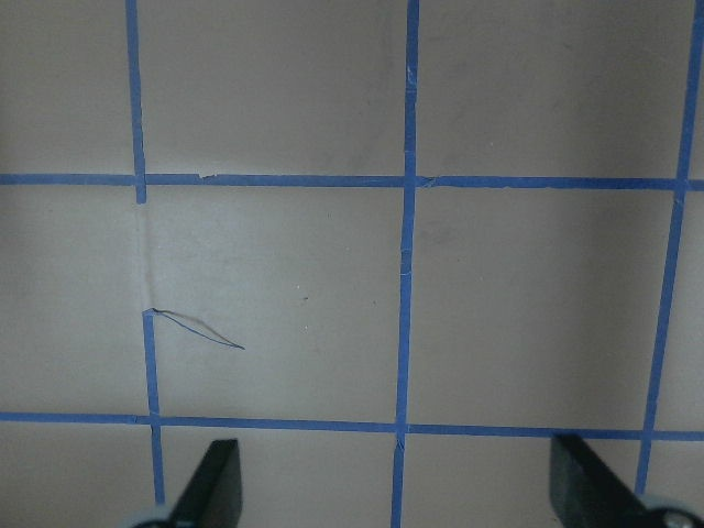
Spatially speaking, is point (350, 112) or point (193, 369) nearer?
point (350, 112)

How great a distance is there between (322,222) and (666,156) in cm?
30.8

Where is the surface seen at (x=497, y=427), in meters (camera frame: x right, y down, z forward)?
(0.141, 0.160, 0.502)

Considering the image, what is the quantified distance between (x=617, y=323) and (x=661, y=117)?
0.188 meters

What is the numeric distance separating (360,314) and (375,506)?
0.206 meters

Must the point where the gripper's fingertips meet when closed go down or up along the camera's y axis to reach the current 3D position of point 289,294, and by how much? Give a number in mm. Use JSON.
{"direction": "up", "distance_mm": 29}

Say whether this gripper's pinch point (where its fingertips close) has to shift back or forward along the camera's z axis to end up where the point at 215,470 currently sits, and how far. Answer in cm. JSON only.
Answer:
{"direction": "back", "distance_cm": 3.4}

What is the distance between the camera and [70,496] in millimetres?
537

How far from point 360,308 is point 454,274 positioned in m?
0.094

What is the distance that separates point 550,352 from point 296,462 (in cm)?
27.3

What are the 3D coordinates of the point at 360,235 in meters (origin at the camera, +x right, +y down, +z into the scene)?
(0.005, -0.026, 0.471)

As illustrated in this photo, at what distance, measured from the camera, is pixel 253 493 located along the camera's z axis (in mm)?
527

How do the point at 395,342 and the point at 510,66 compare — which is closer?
the point at 510,66

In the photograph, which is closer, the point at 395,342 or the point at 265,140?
the point at 265,140

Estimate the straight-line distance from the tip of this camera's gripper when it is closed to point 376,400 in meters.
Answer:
0.350

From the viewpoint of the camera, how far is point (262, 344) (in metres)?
0.495

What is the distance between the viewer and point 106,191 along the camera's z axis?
47.3cm

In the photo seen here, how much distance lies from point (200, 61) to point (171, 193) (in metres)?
0.120

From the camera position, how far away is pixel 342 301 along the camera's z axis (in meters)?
0.484

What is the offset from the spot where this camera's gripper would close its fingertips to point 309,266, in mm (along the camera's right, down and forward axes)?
(-54, -55, 319)

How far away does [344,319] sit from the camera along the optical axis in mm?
487

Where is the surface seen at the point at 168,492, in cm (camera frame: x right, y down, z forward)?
(-19.3, 23.7, 53.0)

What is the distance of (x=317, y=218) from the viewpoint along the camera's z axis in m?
0.470

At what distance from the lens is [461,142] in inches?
17.78

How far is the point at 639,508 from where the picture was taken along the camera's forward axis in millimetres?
112
